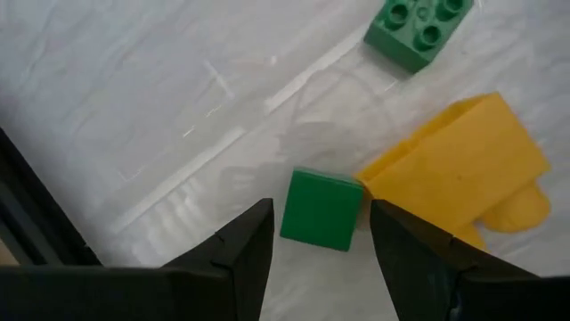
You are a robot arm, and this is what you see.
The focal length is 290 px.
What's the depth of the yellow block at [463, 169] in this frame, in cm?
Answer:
Its depth is about 11 cm.
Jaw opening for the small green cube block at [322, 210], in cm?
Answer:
Roughly 3 cm.
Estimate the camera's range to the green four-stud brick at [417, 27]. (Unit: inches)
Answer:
Roughly 5 in from the viewpoint.
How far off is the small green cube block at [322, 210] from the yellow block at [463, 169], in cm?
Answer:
Roughly 6 cm.
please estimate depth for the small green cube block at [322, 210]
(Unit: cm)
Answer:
About 12 cm.
